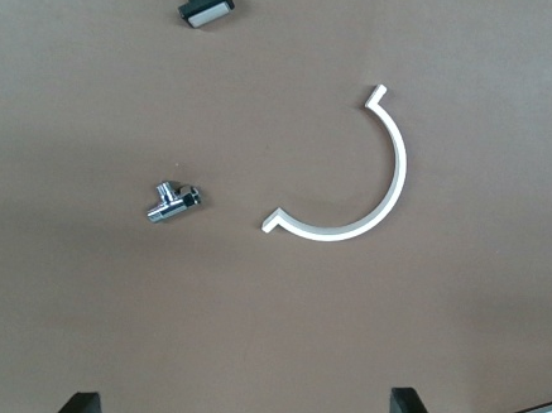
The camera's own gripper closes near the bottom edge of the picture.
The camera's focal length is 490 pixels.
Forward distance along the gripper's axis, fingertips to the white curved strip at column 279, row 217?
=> 37.2 cm in the pointing direction.
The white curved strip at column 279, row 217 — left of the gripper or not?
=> nope
